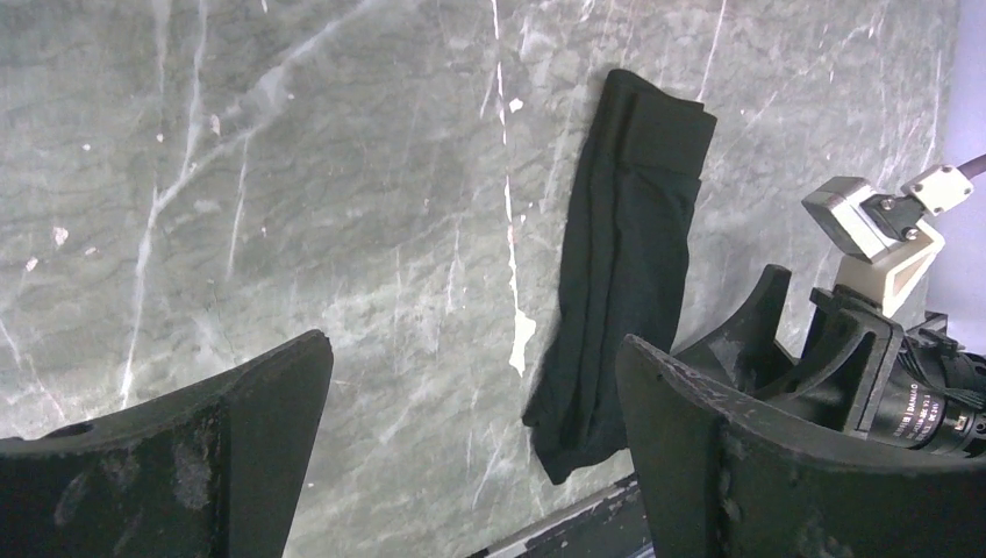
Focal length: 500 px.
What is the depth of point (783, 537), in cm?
6.4
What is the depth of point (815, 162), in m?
0.431
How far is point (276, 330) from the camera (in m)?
0.222
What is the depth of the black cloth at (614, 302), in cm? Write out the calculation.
Real size ≈ 23.5 cm
Opposite edges: (579, 466), (660, 91)
Apparent size = √((660 - 579)² + (466 - 91)²) = 384 px
Distance from the camera = focal length · real size / apparent size = 500 · 23.5 / 384 = 30.6 cm
